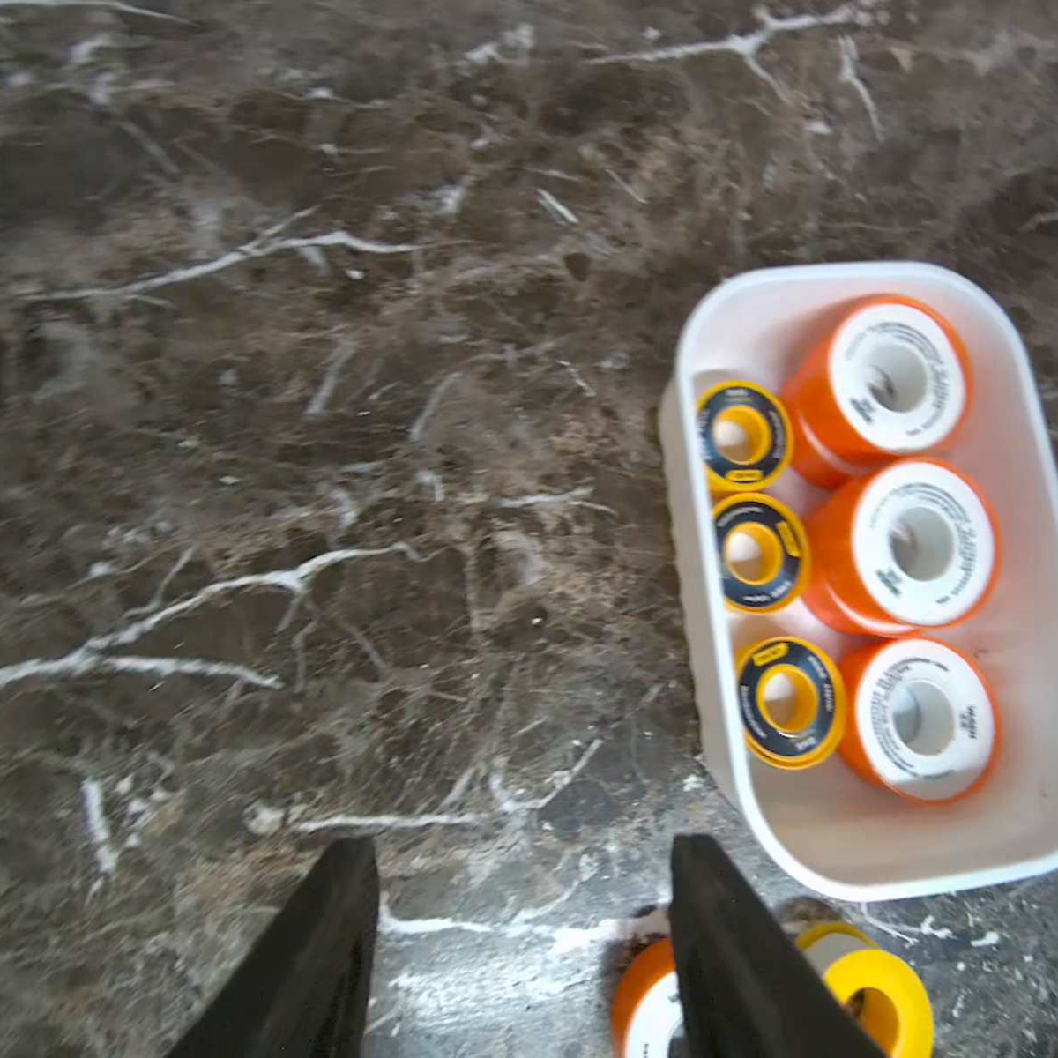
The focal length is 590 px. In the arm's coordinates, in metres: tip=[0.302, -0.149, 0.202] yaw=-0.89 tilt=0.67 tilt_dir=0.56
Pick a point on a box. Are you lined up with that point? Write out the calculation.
Box: at (1054, 733)
Spot straight below the gripper: (483, 725)
Offset right in the picture ~ 0.246 m
Offset up in the picture ~ -0.003 m
Picture right, in the arm's axes = (cos(yaw), sin(yaw)) = (cos(-0.89), sin(-0.89)) = (0.629, -0.777)
Picture up, in the arm's axes = (-sin(yaw), cos(yaw)) = (0.777, 0.629)
Move = offset right * picture right + offset up * picture up = 0.246 * (0.629, -0.777) + (-0.003) * (0.777, 0.629) = (0.152, -0.193) m
Goal = tip + move = (0.302, -0.149) + (0.152, -0.193) = (0.454, -0.342) m
Distance to move = sqrt(0.152**2 + (-0.193)**2) = 0.246 m
Lined up (within 0.02 m)? 0.246 >= 0.02, so no
